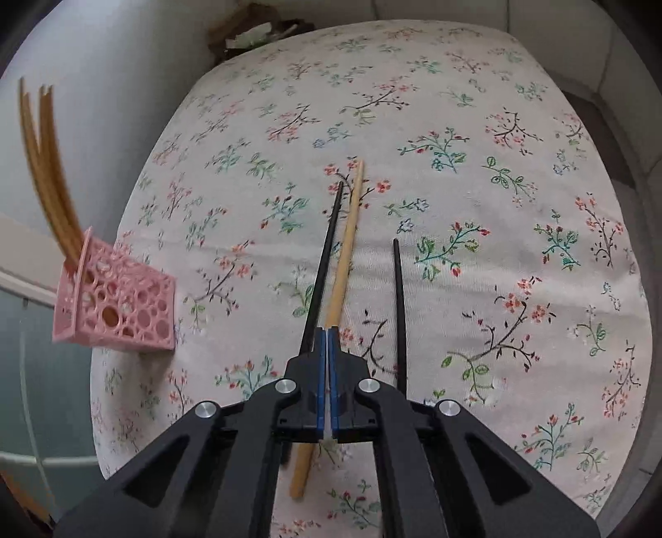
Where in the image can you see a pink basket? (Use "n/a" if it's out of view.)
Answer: (123,308)
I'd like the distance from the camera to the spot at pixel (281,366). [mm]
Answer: 152
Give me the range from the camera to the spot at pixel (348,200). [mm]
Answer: 171
